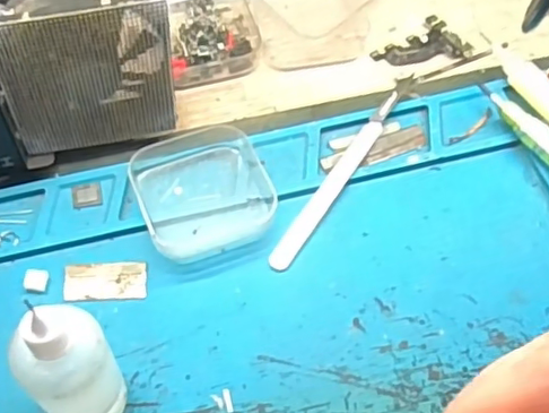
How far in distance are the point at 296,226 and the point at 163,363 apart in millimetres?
93

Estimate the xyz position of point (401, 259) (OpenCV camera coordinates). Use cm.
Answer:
(5.9, 2.6, 31.7)

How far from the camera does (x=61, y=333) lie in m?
0.210

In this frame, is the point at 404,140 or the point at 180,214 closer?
the point at 180,214

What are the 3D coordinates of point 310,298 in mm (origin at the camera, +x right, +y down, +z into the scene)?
(16, 43, 302)

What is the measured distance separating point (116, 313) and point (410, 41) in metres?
0.235

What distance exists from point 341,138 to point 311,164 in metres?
0.024

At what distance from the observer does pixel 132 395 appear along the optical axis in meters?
0.271

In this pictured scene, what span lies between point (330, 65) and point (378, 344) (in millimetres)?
175

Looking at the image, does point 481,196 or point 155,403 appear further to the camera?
point 481,196

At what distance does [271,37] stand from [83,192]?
146mm

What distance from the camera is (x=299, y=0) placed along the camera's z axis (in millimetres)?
407

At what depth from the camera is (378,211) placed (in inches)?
12.97

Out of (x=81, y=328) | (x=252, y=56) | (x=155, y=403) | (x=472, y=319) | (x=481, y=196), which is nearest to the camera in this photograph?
(x=81, y=328)

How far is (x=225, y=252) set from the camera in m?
0.313

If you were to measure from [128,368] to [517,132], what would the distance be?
225 mm

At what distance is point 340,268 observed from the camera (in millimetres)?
312

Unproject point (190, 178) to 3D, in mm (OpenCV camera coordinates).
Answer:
(-43, -14, 332)

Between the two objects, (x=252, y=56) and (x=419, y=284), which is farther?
(x=252, y=56)

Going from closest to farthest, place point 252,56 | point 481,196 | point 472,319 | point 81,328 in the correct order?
point 81,328 → point 472,319 → point 481,196 → point 252,56

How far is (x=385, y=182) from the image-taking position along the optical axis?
339mm

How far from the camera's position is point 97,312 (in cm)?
29.2

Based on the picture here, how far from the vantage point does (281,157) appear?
1.124ft
